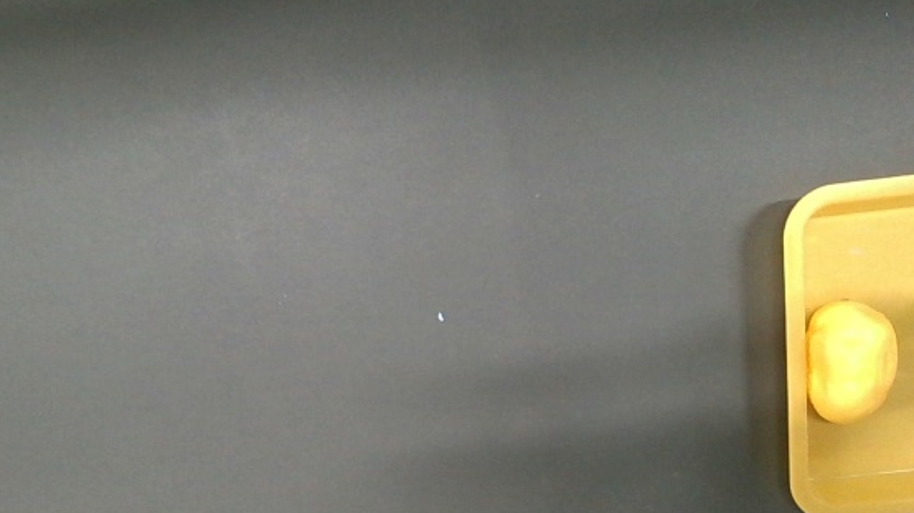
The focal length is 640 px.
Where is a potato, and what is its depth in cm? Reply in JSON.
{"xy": [850, 362], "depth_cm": 46.1}
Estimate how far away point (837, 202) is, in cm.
47.3
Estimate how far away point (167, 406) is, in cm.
53.2
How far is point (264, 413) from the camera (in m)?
0.532
